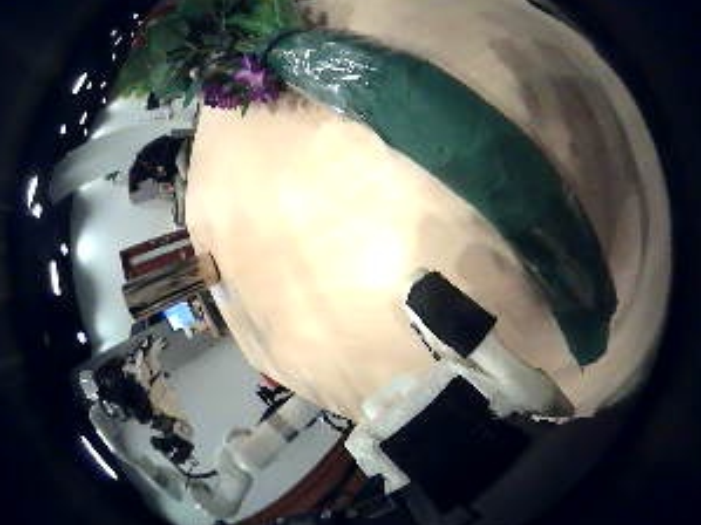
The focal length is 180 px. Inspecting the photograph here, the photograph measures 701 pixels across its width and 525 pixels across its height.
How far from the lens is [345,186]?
0.118 metres

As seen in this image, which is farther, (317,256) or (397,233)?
(317,256)

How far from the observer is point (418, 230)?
4.00 inches

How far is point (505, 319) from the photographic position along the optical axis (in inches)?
3.34

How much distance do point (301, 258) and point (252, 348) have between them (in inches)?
20.60

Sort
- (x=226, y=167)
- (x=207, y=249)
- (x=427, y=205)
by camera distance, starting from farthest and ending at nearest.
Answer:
(x=207, y=249) > (x=226, y=167) > (x=427, y=205)

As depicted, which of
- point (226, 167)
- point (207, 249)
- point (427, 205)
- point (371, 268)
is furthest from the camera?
point (207, 249)

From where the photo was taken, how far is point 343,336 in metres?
0.183

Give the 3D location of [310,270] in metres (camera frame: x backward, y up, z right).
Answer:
(-0.174, -0.008, -0.039)

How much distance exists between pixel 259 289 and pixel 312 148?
0.778ft

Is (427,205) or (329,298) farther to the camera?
(329,298)

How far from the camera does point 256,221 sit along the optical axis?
0.205 meters

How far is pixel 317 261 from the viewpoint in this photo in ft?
0.532

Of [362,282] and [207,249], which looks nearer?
[362,282]

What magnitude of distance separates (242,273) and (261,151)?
22.6 centimetres

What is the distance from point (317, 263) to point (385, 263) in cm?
6.8

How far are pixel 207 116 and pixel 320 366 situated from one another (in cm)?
52.8

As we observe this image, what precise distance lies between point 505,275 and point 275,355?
17.43 inches

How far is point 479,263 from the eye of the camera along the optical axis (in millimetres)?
88

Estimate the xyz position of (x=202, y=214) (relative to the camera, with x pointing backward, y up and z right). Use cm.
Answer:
(-37.8, 12.2, -39.2)

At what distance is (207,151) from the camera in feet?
0.838

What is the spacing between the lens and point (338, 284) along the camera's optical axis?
158 millimetres

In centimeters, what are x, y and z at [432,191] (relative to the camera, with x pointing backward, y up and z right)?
(-8.8, 3.8, 4.5)
